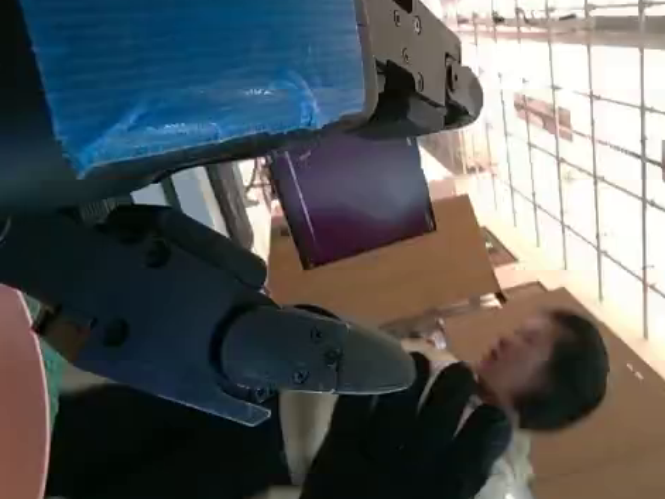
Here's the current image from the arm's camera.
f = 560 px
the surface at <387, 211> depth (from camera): 1.30 metres
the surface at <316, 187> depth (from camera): 1.28 metres
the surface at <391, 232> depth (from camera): 1.32 metres
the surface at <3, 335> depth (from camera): 0.31 metres
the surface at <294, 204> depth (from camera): 1.29 metres
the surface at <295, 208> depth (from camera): 1.29 metres
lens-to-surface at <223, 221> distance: 1.16 metres
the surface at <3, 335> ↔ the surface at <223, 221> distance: 0.86 metres
